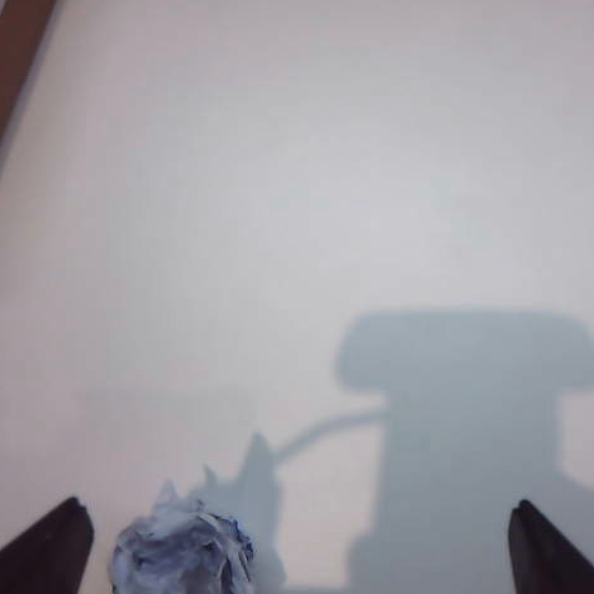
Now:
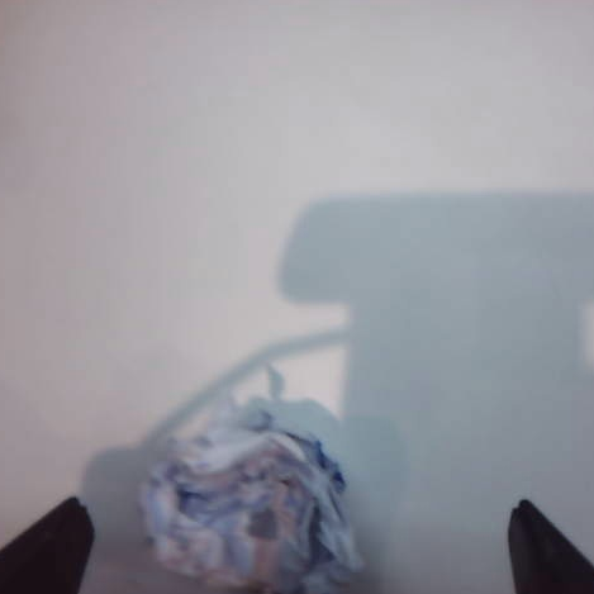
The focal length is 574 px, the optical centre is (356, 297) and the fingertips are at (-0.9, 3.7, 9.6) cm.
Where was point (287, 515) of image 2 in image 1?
[209, 572]
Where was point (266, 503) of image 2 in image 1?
[195, 564]
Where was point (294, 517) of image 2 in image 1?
[213, 574]
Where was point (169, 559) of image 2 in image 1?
out of view
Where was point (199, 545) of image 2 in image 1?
[146, 593]
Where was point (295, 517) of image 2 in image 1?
[214, 574]
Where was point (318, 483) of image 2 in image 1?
[232, 550]
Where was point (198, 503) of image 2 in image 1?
[147, 564]
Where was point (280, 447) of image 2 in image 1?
[206, 524]
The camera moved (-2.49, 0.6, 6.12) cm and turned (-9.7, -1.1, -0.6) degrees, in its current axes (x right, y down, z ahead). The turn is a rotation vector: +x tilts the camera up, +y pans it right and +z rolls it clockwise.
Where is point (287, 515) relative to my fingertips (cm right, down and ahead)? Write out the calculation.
Match in image 1: (209, 572)
Lens distortion: small
Corrected for the turn = (209, 572) rotated by (9.7, 1.1, 0.6) degrees = (227, 458)
Shift in x = 227 - 287 = -60 px
Pixels from centre = 227 - 356 = -129 px
Depth = (focal length · move right - pixels from centre · move ahead) / shift = (574 · (-2.49) - (-129) · 6.12) / (-60) = (-1429.26 - (-789.48)) / (-60) = -639.78 / (-60) = 10.7 cm
Right of the camera = (x - centre x) · depth / focal length = (287 - 356) · 10.7 / 574 = -1.3 cm
Down from the camera = (y - centre y) · depth / focal length = (515 - 297) · 10.7 / 574 = 4.1 cm
Offset = (right, down, depth) - fingertips = (-1.3, 4.1, 10.7) - (-0.9, 3.7, 9.6) = (-0.4, 0.4, 1.1) cm
If I closed now, would that point be between the fingertips? maybe
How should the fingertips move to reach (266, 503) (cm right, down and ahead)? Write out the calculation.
Match in image 1: (195, 564)
Lens distortion: small
Corrected for the turn = (195, 564) rotated by (9.7, 1.1, 0.6) degrees = (214, 451)
Shift in x = 214 - 266 = -52 px
Pixels from centre = 214 - 356 = -142 px
Depth = (focal length · move right - pixels from centre · move ahead) / shift = (574 · (-2.49) - (-142) · 6.12) / (-52) = (-1429.26 - (-869.04)) / (-52) = -560.22 / (-52) = 10.8 cm
Right of the camera = (x - centre x) · depth / focal length = (266 - 356) · 10.8 / 574 = -1.7 cm
Down from the camera = (y - centre y) · depth / focal length = (503 - 297) · 10.8 / 574 = 3.9 cm
Offset = (right, down, depth) - fingertips = (-1.7, 3.9, 10.8) - (-0.9, 3.7, 9.6) = (-0.8, 0.2, 1.2) cm
If I closed now, would that point be between the fingertips? maybe
